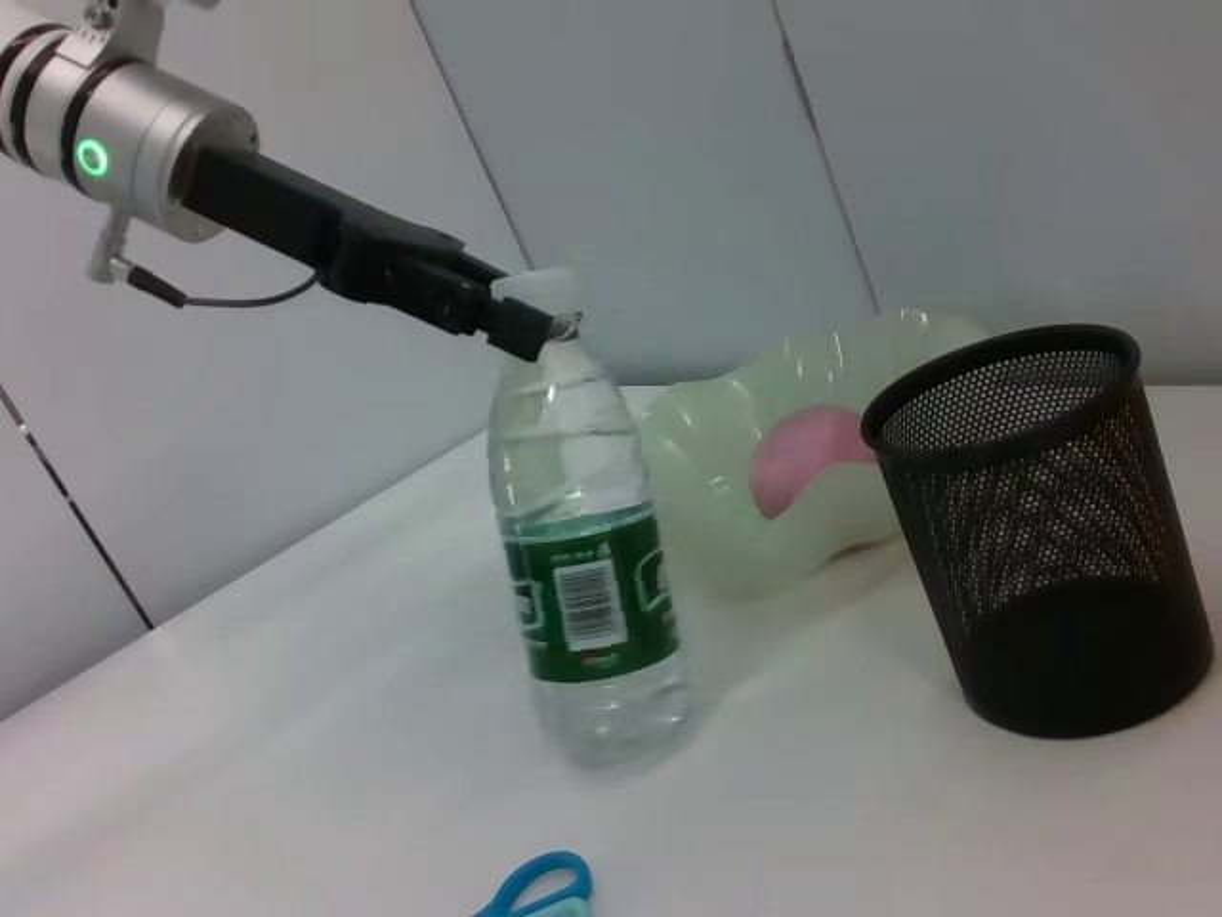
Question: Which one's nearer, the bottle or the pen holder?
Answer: It looks like the pen holder is nearer.

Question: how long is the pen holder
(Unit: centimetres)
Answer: Roughly 13.0 cm at its longest.

